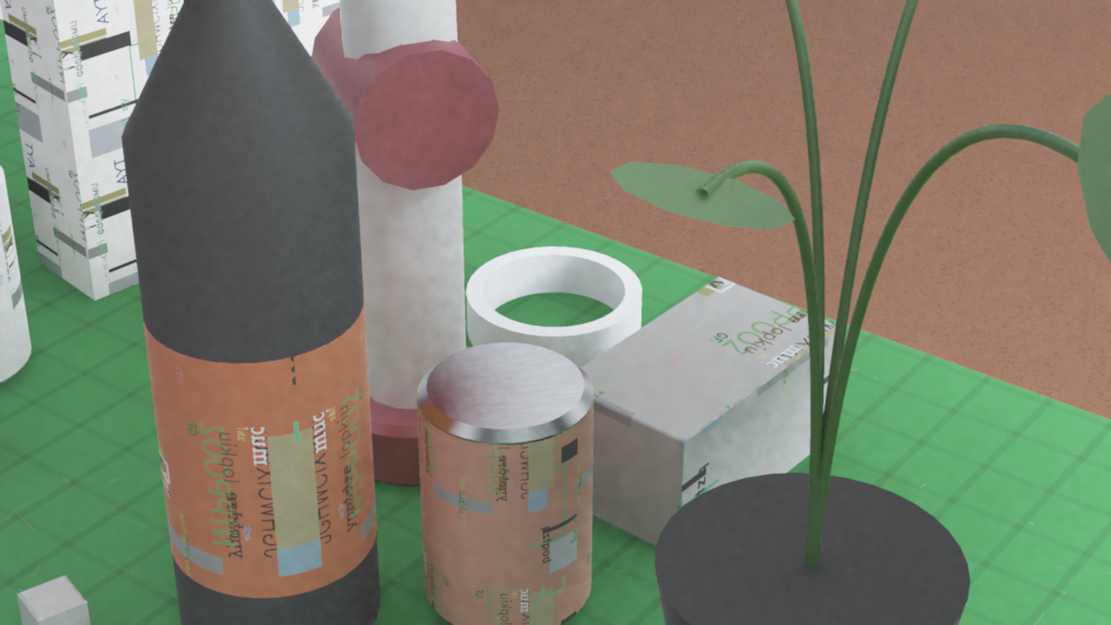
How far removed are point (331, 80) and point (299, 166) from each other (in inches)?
6.20

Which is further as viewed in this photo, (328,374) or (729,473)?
(729,473)

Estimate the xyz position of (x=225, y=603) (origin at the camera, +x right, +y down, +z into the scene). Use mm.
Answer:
(-137, 121, 842)

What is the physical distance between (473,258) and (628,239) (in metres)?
1.358

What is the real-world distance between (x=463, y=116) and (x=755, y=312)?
7.47 inches

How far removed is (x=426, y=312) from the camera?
3.079 ft

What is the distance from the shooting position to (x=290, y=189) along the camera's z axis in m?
0.745

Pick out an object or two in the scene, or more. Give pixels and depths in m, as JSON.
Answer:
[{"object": "can", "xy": [506, 485], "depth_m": 0.828}, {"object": "box", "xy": [699, 404], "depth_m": 0.914}]

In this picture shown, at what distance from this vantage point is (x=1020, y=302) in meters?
2.380

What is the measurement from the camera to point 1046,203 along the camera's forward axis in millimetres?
2590

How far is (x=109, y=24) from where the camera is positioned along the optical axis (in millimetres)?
1053

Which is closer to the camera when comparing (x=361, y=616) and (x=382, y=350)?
(x=361, y=616)

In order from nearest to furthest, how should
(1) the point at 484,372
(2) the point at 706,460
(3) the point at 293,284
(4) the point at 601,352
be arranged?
(3) the point at 293,284 → (1) the point at 484,372 → (2) the point at 706,460 → (4) the point at 601,352

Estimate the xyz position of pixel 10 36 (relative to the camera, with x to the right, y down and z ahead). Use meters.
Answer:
(-0.289, -0.147, 1.075)

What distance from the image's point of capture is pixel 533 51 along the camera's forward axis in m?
2.992

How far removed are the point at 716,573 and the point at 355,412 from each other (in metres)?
0.167

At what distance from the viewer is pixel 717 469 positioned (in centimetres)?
92.2

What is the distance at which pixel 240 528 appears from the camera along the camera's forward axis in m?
0.818
